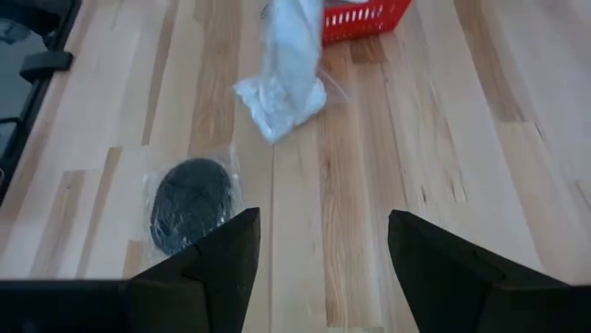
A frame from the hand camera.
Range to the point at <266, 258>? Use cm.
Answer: roughly 26.0cm
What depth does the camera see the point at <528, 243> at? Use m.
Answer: roughly 0.247m
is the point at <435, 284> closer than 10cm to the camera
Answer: yes
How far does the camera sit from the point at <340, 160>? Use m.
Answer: roughly 0.292m
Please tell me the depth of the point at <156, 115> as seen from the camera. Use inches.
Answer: roughly 13.0in
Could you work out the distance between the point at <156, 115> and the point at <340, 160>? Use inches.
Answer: roughly 8.2in
